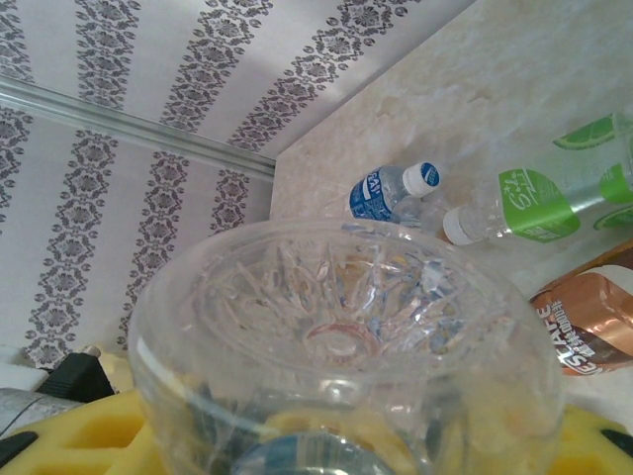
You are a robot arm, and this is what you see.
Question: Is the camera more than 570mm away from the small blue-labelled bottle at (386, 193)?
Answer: No

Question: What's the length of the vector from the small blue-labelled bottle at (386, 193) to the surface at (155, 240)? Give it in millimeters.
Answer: Approx. 522mm

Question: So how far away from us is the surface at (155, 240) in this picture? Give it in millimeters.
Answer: Approx. 745mm

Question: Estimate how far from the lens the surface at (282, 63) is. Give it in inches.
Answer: Approx. 21.7in

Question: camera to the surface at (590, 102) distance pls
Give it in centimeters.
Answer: Approx. 28.1cm

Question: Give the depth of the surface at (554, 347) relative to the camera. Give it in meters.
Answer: Approx. 0.217m

